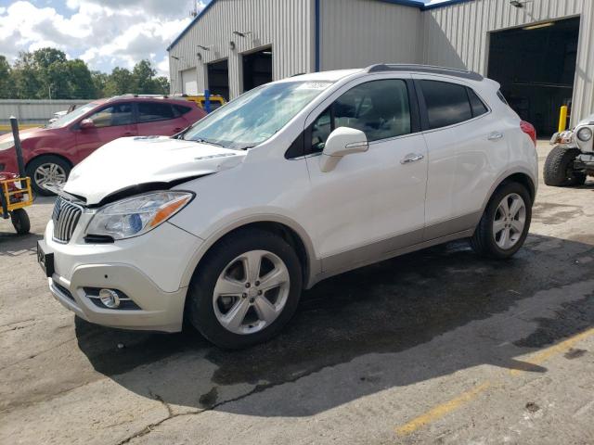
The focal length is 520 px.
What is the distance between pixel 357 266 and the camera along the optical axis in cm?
388

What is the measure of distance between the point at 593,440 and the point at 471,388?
0.62 m

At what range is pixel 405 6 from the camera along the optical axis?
1945cm

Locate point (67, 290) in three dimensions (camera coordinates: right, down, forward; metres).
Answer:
(-1.39, 0.41, 3.15)

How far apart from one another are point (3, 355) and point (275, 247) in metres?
1.90

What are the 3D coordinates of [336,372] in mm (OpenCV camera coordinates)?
(232, 880, 3049)

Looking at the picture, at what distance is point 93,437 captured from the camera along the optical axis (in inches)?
99.0

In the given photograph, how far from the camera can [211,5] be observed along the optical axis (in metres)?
23.5

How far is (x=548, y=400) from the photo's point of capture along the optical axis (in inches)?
108

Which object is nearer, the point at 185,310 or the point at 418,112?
the point at 185,310

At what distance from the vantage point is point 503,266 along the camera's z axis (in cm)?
491

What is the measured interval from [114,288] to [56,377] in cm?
70

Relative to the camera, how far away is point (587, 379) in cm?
293

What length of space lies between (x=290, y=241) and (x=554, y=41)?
1207 inches

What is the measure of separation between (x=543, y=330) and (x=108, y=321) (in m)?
2.85

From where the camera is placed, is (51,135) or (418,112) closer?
(418,112)

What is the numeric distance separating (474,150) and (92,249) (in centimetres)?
313

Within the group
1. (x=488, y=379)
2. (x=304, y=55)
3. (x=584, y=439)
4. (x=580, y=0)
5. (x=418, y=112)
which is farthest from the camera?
(x=304, y=55)

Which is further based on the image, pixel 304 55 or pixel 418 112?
pixel 304 55

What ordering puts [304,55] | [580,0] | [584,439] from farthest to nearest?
1. [304,55]
2. [580,0]
3. [584,439]

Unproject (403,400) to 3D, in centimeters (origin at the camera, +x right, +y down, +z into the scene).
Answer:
(56, 95, 276)

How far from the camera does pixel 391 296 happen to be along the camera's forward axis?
13.9ft

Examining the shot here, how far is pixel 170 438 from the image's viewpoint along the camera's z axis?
8.16 ft
